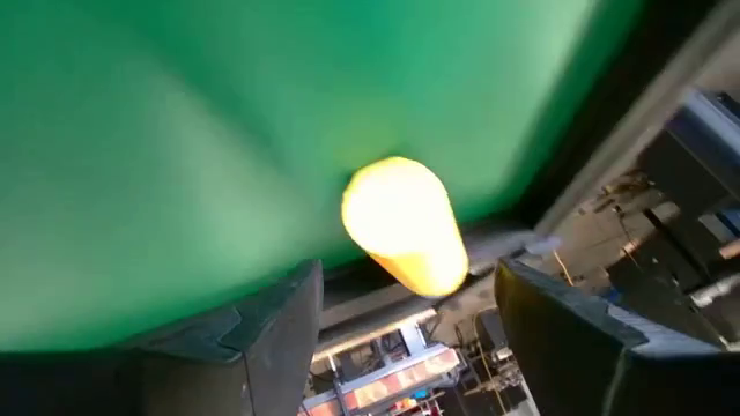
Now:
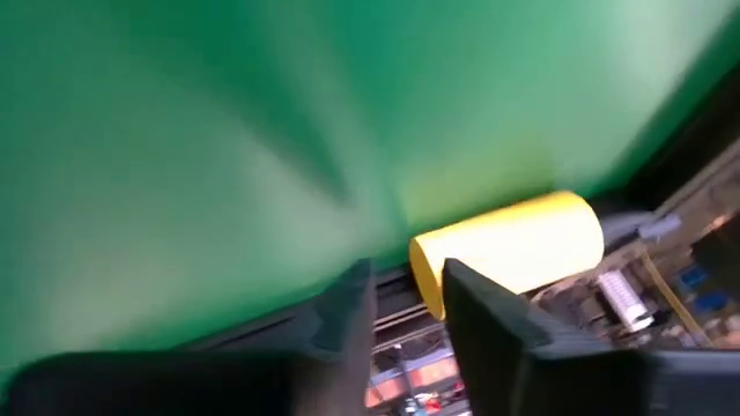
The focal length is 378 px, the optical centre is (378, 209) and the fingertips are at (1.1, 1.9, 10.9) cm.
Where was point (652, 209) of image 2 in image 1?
[532, 227]
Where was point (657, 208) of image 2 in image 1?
[536, 225]
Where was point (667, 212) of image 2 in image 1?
[548, 231]
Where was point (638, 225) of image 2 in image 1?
[524, 242]
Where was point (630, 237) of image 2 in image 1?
[519, 253]
